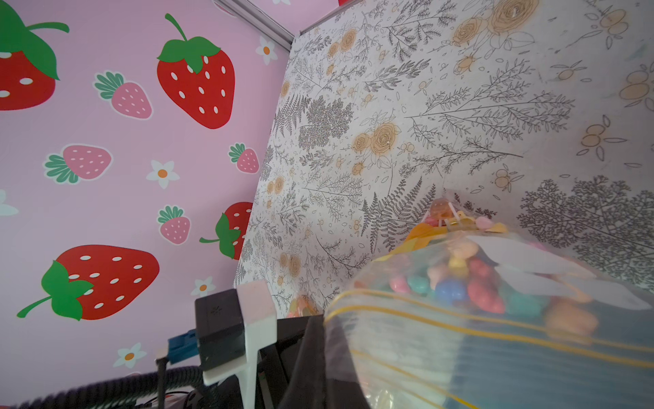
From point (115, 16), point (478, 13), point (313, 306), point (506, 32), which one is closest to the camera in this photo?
point (506, 32)

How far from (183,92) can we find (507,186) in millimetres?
630

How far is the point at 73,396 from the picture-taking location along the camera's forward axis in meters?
0.10

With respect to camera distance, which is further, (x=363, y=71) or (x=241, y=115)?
(x=241, y=115)

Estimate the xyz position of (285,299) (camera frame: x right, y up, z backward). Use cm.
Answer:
(-7.2, -17.8, -44.0)

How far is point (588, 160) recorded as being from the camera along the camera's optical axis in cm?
17.6

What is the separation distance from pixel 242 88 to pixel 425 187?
1.782 ft

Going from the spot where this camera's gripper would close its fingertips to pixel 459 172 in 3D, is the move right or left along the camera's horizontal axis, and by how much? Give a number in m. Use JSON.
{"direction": "right", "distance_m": 0.145}

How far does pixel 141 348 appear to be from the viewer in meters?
0.59

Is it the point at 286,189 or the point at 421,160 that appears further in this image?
the point at 286,189

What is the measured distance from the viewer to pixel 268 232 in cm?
53.0

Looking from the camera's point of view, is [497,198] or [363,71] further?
[363,71]

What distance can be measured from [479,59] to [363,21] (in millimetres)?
238

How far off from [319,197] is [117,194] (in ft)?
1.47

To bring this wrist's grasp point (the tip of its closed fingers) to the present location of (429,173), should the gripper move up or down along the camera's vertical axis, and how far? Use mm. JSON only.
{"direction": "up", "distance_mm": 80}

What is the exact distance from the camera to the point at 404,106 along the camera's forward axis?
1.018ft

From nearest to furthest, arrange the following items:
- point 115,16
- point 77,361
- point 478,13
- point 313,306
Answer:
point 478,13
point 313,306
point 115,16
point 77,361

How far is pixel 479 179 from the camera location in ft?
0.75

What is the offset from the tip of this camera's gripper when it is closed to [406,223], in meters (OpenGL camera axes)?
(0.101, 0.024, -0.185)

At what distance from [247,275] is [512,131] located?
0.57 metres

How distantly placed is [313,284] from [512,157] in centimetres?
31.0

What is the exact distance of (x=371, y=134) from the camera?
0.35 meters

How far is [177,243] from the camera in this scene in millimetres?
590

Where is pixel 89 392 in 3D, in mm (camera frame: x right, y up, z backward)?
(-110, -85, -108)

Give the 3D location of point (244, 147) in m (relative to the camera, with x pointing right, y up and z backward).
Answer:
(-0.220, 0.137, -0.642)

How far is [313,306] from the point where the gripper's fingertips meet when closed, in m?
0.31

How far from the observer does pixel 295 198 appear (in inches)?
18.56
